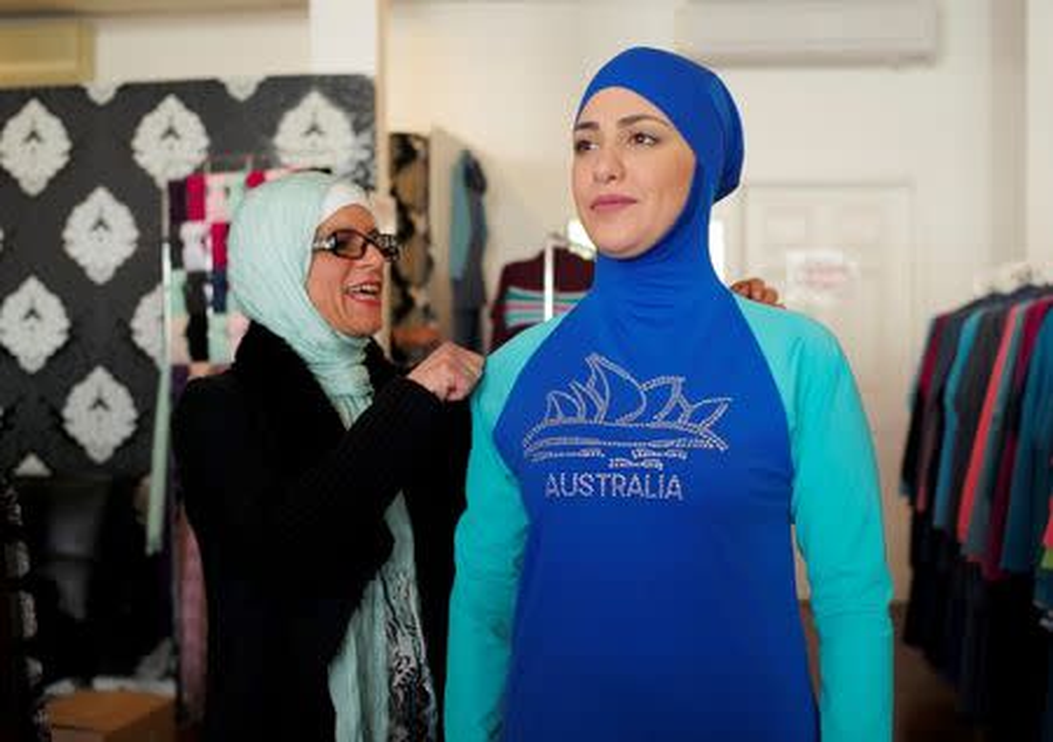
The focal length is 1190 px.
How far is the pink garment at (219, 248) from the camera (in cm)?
344.3
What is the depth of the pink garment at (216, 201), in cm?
354.9
